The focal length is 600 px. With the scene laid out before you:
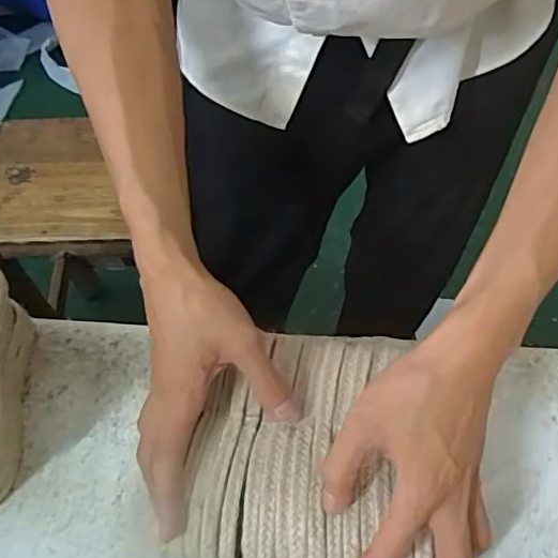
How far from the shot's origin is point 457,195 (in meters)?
0.616

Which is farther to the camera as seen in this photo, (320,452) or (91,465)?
(91,465)

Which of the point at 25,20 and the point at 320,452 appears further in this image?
the point at 25,20

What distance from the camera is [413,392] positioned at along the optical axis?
0.327 m

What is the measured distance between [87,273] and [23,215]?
407mm

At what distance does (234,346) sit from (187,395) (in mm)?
42

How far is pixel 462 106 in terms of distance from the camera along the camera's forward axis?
0.509 m

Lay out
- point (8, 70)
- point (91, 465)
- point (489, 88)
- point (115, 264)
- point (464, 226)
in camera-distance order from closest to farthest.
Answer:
point (91, 465)
point (489, 88)
point (464, 226)
point (115, 264)
point (8, 70)

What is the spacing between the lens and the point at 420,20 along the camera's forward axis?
363 mm

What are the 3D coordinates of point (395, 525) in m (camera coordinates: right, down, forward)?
(0.064, 0.135, 0.320)

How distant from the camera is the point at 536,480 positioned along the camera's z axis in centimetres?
43.4

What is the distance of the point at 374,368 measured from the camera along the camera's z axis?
427mm

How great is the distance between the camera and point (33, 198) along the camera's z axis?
843 mm

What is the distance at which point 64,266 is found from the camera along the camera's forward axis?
43.99 inches

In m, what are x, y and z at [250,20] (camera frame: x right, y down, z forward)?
(-0.023, -0.203, 0.496)

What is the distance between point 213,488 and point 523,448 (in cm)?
24.0

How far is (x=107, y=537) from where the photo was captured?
1.382 feet

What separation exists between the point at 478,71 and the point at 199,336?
319mm

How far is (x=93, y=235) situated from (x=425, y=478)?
1.979 ft

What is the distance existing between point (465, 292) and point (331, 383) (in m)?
0.125

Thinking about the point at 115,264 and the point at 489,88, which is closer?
the point at 489,88

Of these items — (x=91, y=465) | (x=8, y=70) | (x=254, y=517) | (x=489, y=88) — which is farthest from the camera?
(x=8, y=70)

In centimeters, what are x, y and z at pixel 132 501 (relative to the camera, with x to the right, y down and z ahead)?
(-10.7, 16.4, 43.3)
